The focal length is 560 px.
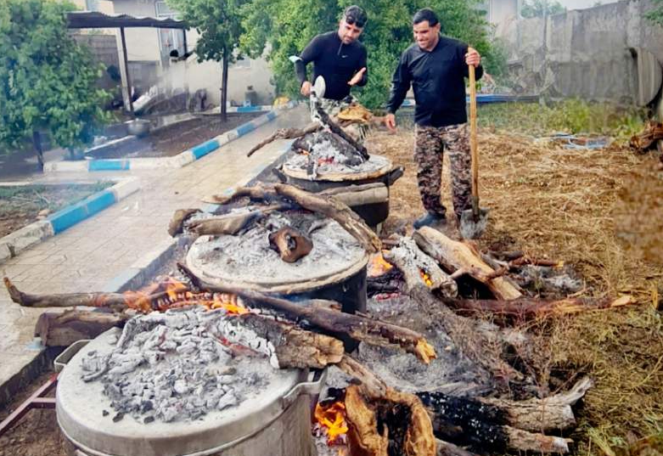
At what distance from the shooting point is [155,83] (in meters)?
20.5

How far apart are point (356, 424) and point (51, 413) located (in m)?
2.55

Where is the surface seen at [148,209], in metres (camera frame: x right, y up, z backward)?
(-2.86, 0.29, -8.74)

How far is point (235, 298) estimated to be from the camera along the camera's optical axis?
3.23m

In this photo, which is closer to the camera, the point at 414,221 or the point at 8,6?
the point at 414,221

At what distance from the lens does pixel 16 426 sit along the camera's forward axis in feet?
13.0

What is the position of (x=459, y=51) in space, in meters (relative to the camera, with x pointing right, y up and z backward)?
(1.50, 2.06, -6.52)

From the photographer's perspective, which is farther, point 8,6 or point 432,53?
point 8,6

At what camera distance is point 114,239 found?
742 cm

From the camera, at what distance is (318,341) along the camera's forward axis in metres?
2.86

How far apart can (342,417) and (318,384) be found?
2.69 feet

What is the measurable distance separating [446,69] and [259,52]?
9.83 m

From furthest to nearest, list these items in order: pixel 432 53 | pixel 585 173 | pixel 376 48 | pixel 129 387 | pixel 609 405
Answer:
pixel 376 48 → pixel 585 173 → pixel 432 53 → pixel 609 405 → pixel 129 387

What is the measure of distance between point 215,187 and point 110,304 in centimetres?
663

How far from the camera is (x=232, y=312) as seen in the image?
3151 mm

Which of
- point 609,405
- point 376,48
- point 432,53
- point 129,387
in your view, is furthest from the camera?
point 376,48

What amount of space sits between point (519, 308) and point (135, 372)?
2942 millimetres

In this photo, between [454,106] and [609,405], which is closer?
[609,405]

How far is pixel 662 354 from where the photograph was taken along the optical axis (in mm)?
4009

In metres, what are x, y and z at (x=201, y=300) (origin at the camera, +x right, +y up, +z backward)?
(-0.77, -0.43, -3.31)

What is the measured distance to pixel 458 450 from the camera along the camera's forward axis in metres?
3.19

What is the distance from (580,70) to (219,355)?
10.8 metres

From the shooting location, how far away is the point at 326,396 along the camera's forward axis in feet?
11.7
